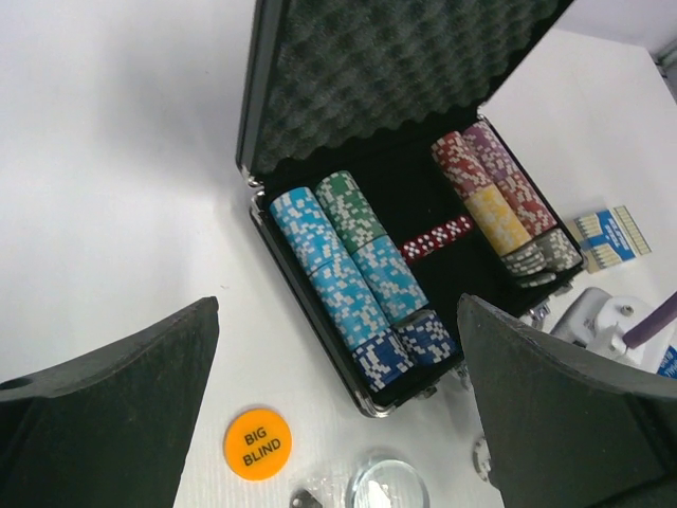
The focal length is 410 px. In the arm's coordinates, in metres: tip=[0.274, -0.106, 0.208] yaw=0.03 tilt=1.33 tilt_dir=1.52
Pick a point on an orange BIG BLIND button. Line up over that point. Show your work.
Orange BIG BLIND button: pixel (257, 443)
Where the gripper would land: (263, 383)
Offset right in the image ≈ -0.001 m
Offset up in the image ≈ -0.044 m
Image right, in the arm's axes = (cos(yaw), sin(yaw)) = (cos(0.03), sin(0.03)) = (1.000, 0.030)
Image up, in the arm's axes = (-sin(yaw), cos(yaw)) = (-0.030, 1.000)
Move = offset right × image right + offset up × image up = -0.001 × (1.000, 0.030) + (-0.044) × (-0.030, 1.000) = (0.000, -0.044) m
New position = tip + move = (0.274, -0.106) + (0.000, -0.044) = (0.274, -0.150) m
Distance to move = √(0.000² + (-0.044)²) = 0.044 m
Lined up already (within 0.02 m)? 0.044 ≥ 0.02, so no
